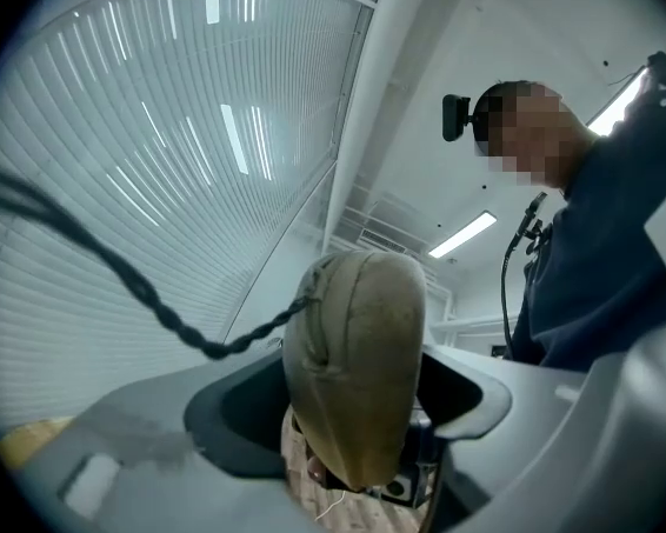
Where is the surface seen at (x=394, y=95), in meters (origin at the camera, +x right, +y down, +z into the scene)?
(0.623, -1.843, 1.369)

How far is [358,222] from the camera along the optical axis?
11.632ft

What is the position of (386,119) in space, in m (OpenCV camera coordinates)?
(0.597, -1.739, 1.652)

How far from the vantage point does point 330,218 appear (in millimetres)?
2321

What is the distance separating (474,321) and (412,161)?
261.5 centimetres

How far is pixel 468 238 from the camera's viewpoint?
1.93 m

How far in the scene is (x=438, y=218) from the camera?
8.624ft

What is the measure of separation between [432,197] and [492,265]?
6.361ft

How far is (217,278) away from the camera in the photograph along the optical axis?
2.061 ft

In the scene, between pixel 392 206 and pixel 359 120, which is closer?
pixel 359 120

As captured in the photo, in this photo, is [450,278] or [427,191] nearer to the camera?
[427,191]

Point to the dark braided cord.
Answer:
(145, 294)

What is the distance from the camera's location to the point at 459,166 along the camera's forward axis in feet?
5.66

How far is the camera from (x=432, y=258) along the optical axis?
3371 mm

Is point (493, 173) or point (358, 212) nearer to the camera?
point (493, 173)

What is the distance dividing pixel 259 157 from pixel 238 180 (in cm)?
11.8

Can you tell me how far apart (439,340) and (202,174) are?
4276mm

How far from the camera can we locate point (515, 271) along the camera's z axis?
7.008 feet
